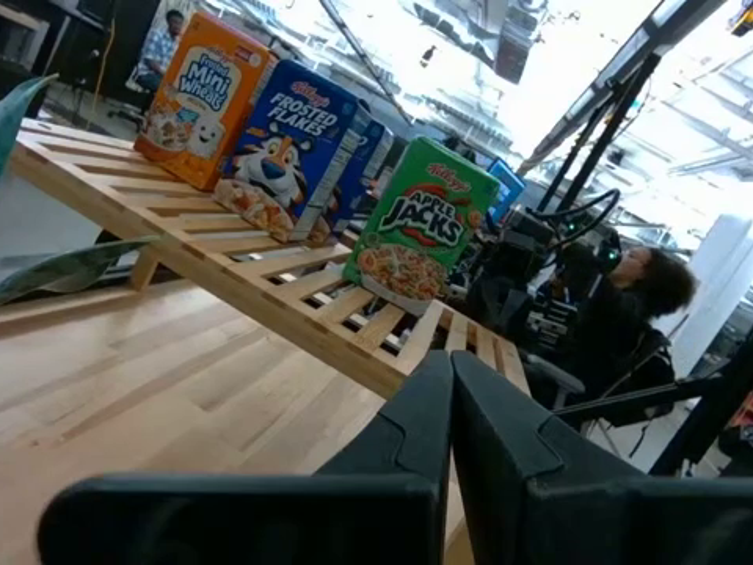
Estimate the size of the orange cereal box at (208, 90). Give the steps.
Physical span ≈ 12.2 cm
Edge pixels: (169, 170), (238, 31)
Span in pixels = √((238 − 169)² + (170 − 31)²) = 155 px
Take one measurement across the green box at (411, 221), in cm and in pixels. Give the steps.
Physical span ≈ 8.4 cm
Edge pixels: (378, 204), (463, 248)
Span in pixels = √((463 − 378)² + (248 − 204)²) = 96 px
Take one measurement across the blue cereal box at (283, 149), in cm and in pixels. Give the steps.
Physical span ≈ 8.3 cm
Edge pixels: (242, 128), (339, 177)
Span in pixels = √((339 − 242)² + (177 − 128)²) = 109 px
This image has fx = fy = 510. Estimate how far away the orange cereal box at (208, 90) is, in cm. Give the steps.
Depth = focal length × physical span / span in pixels = 510 × 12.2 / 155 = 40.1 cm
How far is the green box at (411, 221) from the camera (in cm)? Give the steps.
Depth = focal length × physical span / span in pixels = 510 × 8.4 / 96 = 44.6 cm
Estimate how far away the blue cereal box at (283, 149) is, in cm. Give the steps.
Depth = focal length × physical span / span in pixels = 510 × 8.3 / 109 = 38.8 cm
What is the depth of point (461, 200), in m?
0.441
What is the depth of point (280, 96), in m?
0.391
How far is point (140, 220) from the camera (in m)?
0.282
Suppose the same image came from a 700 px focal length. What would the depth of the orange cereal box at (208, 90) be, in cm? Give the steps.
Depth = focal length × physical span / span in pixels = 700 × 12.2 / 155 = 55.1 cm
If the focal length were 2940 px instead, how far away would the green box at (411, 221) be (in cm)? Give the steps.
Depth = focal length × physical span / span in pixels = 2940 × 8.4 / 96 = 257.2 cm
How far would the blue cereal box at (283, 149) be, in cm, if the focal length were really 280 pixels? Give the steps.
Depth = focal length × physical span / span in pixels = 280 × 8.3 / 109 = 21.3 cm
